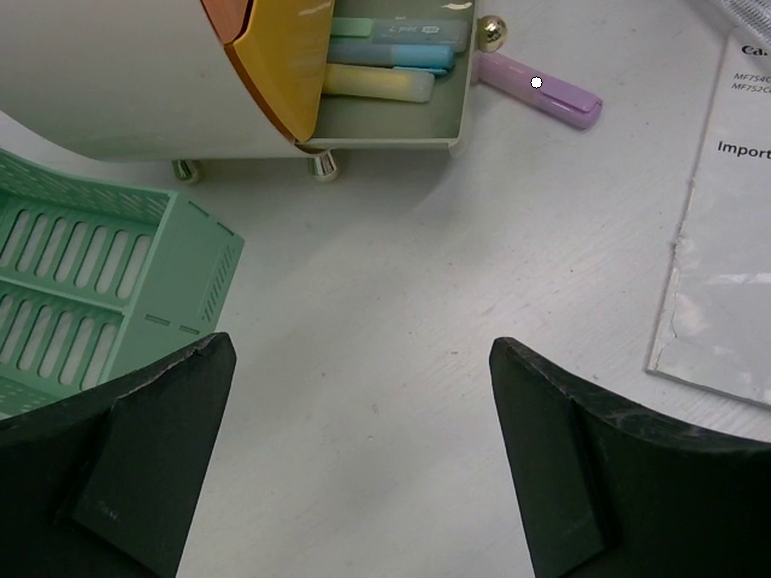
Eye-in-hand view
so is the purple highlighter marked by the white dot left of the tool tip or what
no

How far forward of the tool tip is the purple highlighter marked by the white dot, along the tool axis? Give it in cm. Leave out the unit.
26.0

